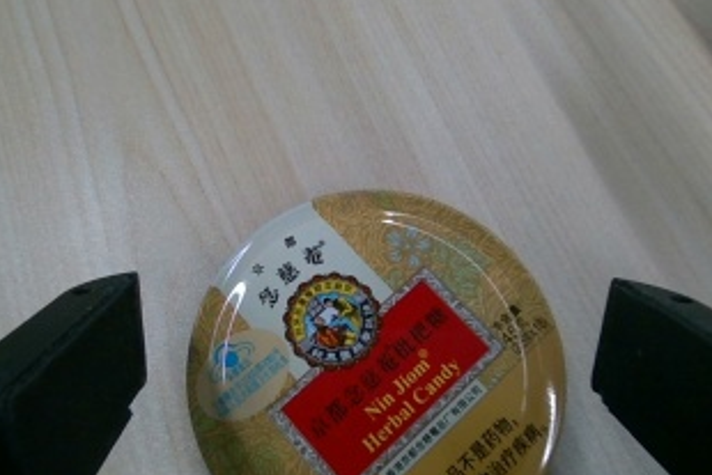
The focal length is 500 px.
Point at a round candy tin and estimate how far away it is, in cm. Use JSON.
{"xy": [377, 377], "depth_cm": 9.2}
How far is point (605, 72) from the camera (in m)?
0.131
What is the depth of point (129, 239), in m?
0.125
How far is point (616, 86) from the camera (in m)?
0.130
